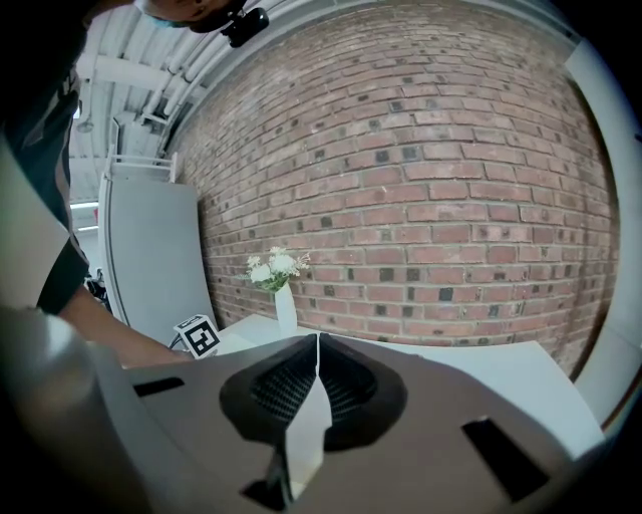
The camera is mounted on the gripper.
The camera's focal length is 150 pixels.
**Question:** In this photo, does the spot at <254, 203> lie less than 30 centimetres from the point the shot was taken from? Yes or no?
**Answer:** no

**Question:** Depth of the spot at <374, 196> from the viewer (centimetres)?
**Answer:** 40.7 centimetres

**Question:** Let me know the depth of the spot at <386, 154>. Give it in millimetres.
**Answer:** 368 millimetres

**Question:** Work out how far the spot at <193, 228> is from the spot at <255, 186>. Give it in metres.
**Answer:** 0.488 metres

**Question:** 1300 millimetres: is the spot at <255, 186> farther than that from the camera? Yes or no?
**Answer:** no

